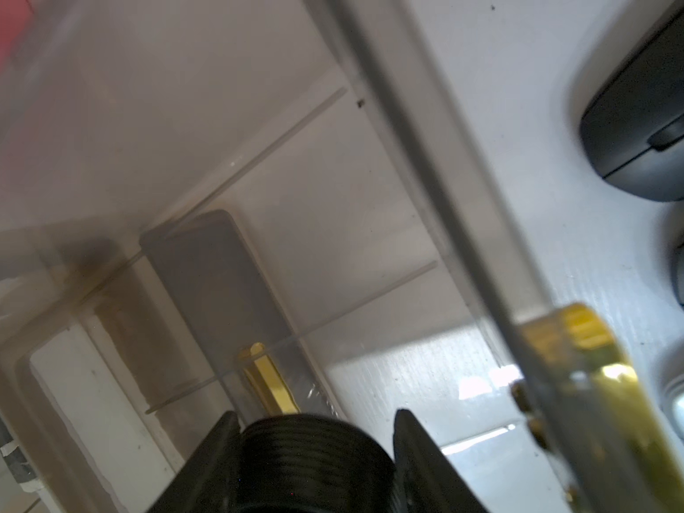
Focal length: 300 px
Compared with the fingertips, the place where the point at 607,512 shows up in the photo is lower.
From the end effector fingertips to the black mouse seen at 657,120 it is 16 cm.
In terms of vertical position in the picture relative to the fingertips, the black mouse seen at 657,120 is further up.
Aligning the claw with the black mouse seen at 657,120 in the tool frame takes 12 cm right and 8 cm up.
